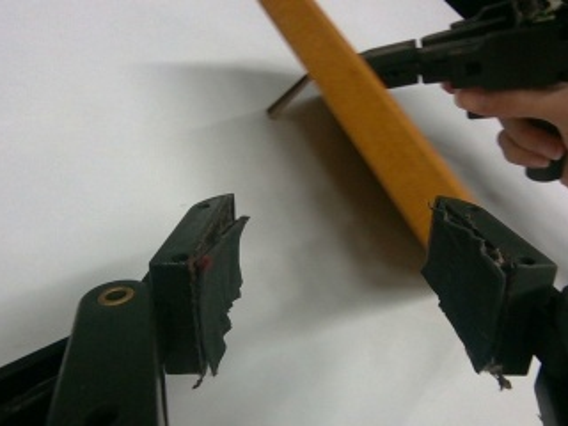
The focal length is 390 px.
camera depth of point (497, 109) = 0.212 metres
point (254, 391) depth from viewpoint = 0.151 metres
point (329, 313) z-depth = 0.183 metres
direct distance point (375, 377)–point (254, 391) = 0.057 metres
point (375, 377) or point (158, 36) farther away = point (158, 36)
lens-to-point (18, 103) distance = 0.187 metres
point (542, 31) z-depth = 0.179 metres
